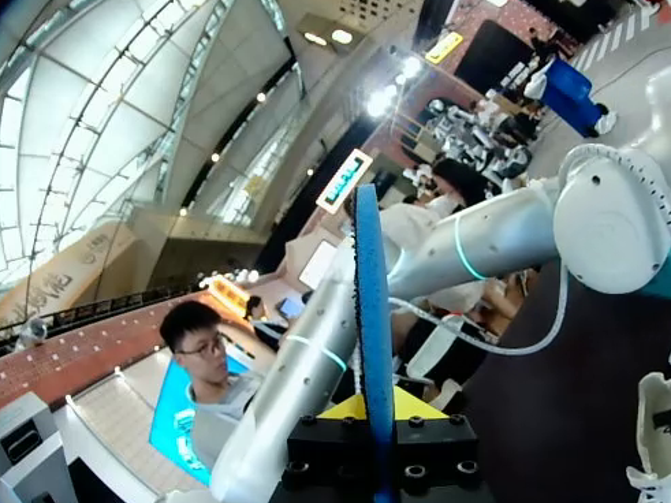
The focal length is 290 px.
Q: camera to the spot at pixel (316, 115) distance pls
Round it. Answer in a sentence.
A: The depth is 6.4 m.
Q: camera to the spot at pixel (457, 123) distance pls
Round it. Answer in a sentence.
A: The depth is 3.9 m.
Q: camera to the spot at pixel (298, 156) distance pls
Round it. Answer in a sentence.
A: The depth is 6.8 m.
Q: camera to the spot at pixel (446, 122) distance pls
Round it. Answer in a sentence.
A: The depth is 4.2 m.
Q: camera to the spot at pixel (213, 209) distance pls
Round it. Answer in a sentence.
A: The depth is 6.0 m.
